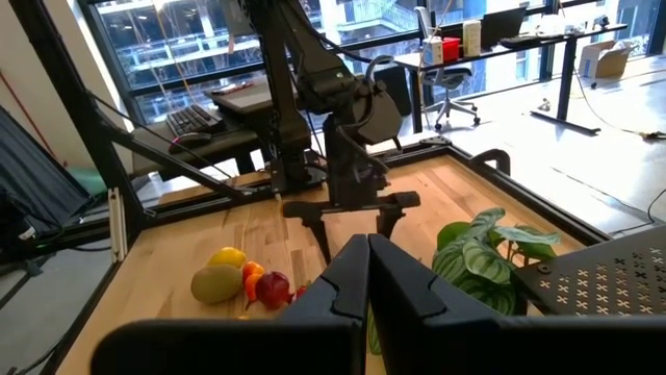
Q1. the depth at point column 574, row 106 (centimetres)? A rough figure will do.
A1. 322

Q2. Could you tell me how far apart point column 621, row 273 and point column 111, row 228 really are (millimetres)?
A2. 778

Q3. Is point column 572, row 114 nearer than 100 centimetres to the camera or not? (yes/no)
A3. no

